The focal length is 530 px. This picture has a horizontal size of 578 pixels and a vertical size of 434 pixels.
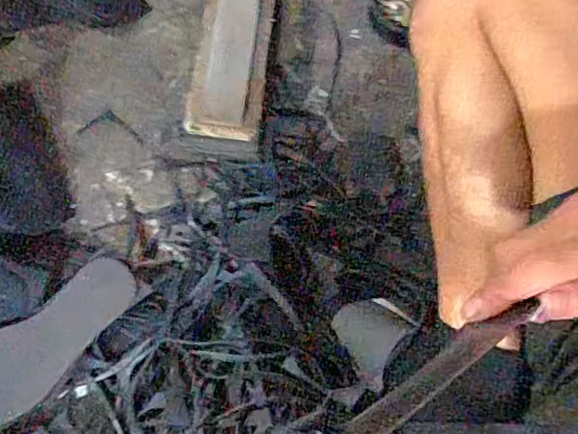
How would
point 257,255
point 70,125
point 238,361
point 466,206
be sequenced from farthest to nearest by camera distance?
point 70,125 > point 257,255 > point 238,361 > point 466,206

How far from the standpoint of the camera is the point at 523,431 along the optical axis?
397 millimetres

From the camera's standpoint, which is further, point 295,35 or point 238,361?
point 295,35

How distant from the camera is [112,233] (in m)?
0.629

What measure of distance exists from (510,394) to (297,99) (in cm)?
42.8

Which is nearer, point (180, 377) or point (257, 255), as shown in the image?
point (180, 377)

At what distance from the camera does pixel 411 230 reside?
2.099ft

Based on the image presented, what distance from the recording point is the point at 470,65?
460 millimetres

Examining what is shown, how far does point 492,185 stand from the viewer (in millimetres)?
447

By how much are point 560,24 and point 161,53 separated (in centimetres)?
46.5

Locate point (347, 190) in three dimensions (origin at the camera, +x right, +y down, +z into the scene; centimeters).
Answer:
(6.9, -3.2, 65.6)

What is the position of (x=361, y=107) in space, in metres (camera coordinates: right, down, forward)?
(0.091, -0.141, 0.711)

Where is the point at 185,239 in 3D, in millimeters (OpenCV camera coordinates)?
(-124, 26, 623)

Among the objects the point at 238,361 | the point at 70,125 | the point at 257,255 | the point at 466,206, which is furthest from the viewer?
the point at 70,125

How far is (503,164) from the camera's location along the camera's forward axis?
1.468 feet

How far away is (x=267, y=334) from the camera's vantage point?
547mm

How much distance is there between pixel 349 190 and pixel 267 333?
210 millimetres

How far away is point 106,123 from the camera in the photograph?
0.666 metres

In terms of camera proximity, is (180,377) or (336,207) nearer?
(180,377)

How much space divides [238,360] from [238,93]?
32.4cm

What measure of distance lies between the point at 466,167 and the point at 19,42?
0.565m

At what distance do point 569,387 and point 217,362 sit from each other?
308 millimetres

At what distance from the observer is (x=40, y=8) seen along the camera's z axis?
681 mm
